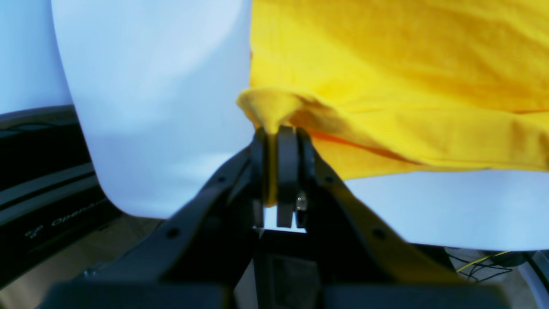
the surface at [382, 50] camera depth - 14.5cm.
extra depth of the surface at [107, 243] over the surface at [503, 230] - 125.6cm.
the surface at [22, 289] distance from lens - 109.1cm.
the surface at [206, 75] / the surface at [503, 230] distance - 25.5cm.
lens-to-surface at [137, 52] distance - 21.7cm.
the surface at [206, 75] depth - 19.8cm.
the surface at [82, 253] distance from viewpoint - 132.4cm.
